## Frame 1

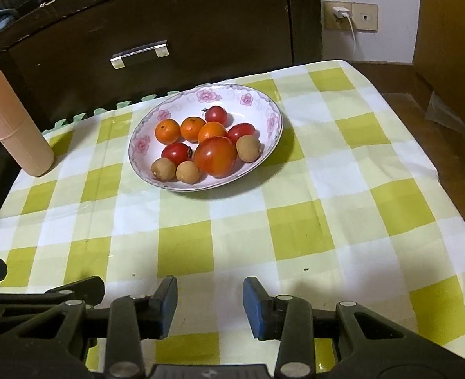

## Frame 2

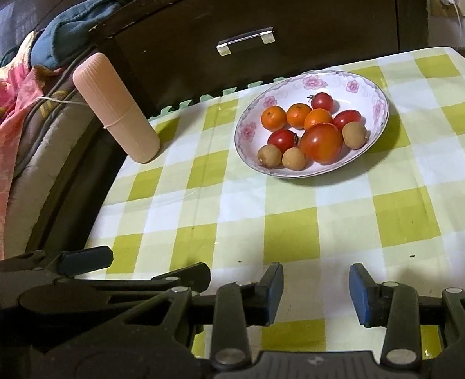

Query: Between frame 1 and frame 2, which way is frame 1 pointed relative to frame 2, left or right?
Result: right
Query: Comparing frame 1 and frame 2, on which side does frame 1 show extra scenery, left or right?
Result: right
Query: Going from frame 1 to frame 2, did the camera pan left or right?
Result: left
